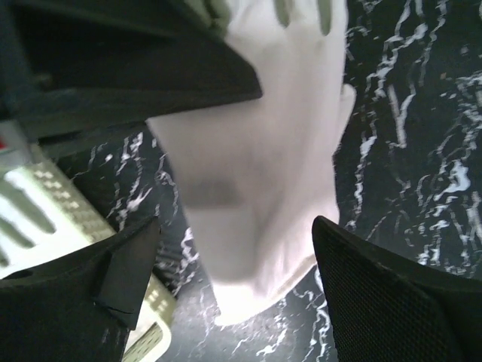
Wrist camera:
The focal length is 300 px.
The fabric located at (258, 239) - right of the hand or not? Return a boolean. True
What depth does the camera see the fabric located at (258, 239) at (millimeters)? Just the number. 139
